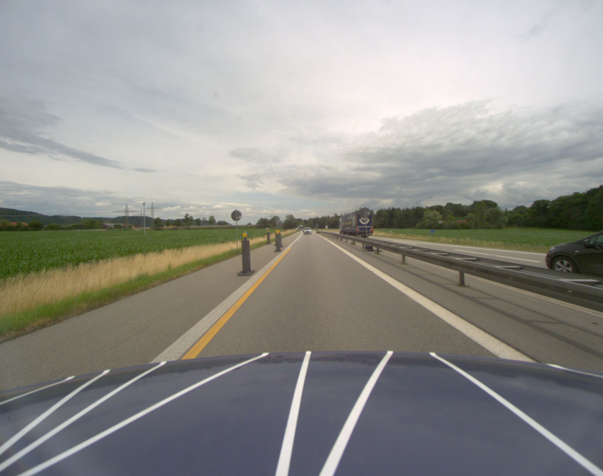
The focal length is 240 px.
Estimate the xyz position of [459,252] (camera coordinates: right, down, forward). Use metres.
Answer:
(10.17, 0.94, 15.12)

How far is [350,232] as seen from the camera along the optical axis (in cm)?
3951

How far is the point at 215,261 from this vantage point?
40.9ft

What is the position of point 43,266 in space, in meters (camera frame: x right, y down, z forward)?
(-18.44, 2.06, 18.04)

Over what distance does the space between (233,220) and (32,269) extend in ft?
45.2

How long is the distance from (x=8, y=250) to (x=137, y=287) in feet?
116

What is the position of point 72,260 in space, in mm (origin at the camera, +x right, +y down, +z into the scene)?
(-18400, 1779, 20155)

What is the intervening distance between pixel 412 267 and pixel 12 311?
13.1 m

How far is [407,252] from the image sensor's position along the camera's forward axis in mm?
8932

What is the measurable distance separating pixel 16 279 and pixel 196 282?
47.8 feet

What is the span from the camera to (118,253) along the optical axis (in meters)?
24.3

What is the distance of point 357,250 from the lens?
1756cm

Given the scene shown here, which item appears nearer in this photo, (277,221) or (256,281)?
(256,281)

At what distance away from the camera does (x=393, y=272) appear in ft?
28.9

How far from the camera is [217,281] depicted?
26.7 feet

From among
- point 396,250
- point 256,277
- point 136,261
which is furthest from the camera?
point 136,261

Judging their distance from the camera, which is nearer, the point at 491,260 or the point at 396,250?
the point at 396,250

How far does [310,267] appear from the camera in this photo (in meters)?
10.3

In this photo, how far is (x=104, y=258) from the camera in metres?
21.3

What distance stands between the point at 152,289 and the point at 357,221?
29619mm

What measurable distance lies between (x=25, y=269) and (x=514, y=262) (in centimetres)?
2868

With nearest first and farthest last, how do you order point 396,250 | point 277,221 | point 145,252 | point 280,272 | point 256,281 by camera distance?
point 256,281 < point 280,272 < point 396,250 < point 145,252 < point 277,221

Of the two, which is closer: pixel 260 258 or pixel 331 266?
pixel 331 266
